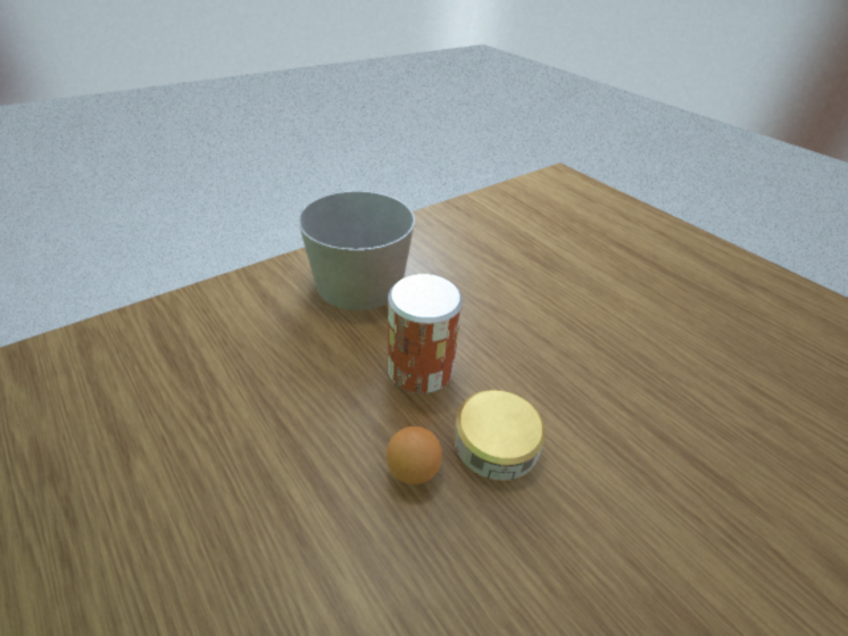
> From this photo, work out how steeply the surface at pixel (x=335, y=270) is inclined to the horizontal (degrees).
83
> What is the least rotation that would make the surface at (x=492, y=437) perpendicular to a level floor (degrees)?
90
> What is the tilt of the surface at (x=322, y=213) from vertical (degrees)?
7
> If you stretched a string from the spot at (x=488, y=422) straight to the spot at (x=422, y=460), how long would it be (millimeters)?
80
